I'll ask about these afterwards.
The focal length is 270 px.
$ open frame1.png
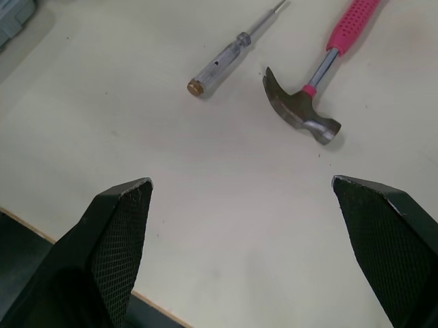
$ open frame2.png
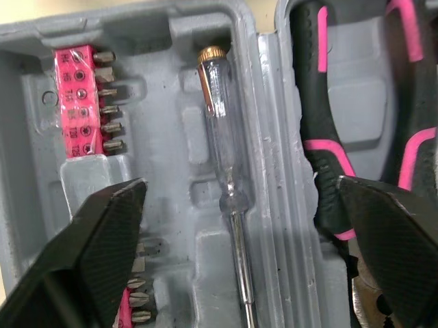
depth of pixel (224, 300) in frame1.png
Approximately 17.6 centimetres
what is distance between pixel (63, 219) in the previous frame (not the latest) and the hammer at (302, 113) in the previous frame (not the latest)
Approximately 18.9 centimetres
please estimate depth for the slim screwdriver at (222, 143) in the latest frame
Approximately 11.5 centimetres
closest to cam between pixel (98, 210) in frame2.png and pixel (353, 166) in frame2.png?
Pixel (98, 210) in frame2.png
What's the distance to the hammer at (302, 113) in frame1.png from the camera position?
Approximately 20.5 centimetres
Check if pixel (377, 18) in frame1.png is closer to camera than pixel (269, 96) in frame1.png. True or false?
False
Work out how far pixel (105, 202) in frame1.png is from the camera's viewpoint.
Approximately 7.2 centimetres
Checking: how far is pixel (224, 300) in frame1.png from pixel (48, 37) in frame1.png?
Approximately 24.7 centimetres
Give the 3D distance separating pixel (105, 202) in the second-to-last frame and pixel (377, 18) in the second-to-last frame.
Approximately 29.0 centimetres
